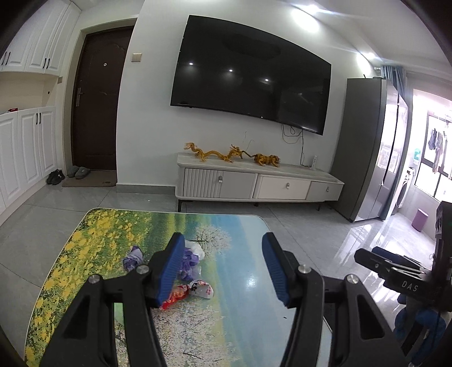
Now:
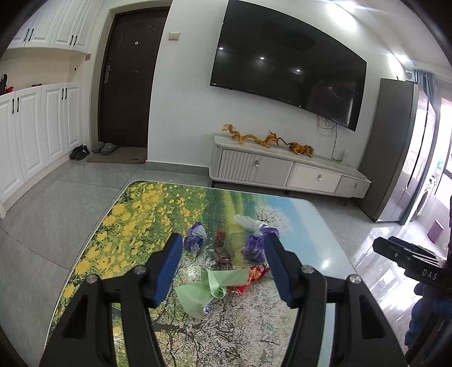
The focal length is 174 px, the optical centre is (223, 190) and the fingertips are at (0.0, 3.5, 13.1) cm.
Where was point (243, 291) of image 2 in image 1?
[165, 307]
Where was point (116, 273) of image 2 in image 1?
[73, 289]
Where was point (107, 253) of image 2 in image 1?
[66, 273]
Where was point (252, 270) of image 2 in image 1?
[175, 290]
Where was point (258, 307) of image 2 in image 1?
[183, 322]
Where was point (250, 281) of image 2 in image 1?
[174, 299]
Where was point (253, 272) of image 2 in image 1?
[176, 291]
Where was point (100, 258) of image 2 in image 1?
[62, 277]
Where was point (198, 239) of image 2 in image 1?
[132, 261]
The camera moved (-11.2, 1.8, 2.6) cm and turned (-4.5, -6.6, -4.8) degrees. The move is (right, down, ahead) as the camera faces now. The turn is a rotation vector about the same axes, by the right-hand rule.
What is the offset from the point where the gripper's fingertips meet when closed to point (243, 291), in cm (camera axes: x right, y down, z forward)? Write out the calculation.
Match in image 1: (165, 307)
Lens distortion: too large to triangulate
Depth: about 22.8 cm
Right of the camera: about 2.9 cm
Down from the camera: about 15.1 cm
Offset = (right, down, depth) - fingertips = (2.9, 15.1, 22.8) - (0.0, 3.5, 13.1) = (2.9, 11.6, 9.7) cm
Between the fingers? no
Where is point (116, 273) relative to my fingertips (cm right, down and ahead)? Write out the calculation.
Match in image 1: (73, 289)
Lens distortion: too large to triangulate
Depth: about 22.3 cm
Right of the camera: about -17.7 cm
Down from the camera: about 13.7 cm
Offset = (right, down, depth) - fingertips = (-17.7, 13.7, 22.3) - (0.0, 3.5, 13.1) = (-17.7, 10.2, 9.2) cm
Between the fingers? no
